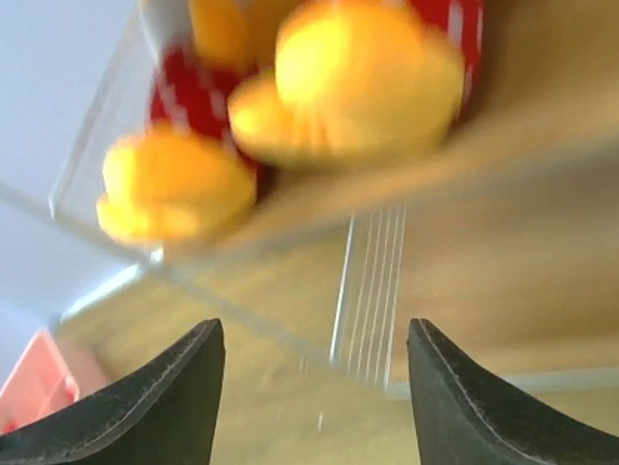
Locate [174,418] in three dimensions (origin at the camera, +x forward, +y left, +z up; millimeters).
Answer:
(103, 24, -33)

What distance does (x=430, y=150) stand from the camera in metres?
0.23

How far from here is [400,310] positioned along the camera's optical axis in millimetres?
518

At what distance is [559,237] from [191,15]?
1.042 ft

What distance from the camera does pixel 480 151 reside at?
0.684 feet

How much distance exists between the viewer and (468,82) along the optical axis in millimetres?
201

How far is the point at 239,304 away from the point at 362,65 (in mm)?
560

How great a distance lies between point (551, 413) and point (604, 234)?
1.250 ft

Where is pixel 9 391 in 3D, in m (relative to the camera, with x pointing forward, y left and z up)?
(0.856, 0.437, -0.233)

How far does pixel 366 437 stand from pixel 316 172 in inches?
11.90

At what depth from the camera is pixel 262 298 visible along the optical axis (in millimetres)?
677

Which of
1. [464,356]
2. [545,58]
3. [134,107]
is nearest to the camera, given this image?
[464,356]

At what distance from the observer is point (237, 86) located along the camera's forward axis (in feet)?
0.92

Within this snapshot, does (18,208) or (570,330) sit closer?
(570,330)

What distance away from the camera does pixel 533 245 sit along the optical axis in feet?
1.49

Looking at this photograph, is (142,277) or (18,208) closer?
(18,208)

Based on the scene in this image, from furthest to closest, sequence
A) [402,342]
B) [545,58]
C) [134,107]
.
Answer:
[402,342], [134,107], [545,58]

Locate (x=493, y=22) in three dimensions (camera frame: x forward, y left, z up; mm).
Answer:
(235, -75, 85)

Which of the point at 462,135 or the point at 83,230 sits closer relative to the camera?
the point at 462,135

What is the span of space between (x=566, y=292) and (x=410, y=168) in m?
0.25

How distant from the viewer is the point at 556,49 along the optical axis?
206 millimetres

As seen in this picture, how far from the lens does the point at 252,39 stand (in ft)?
0.93

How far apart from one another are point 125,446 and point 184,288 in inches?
29.04
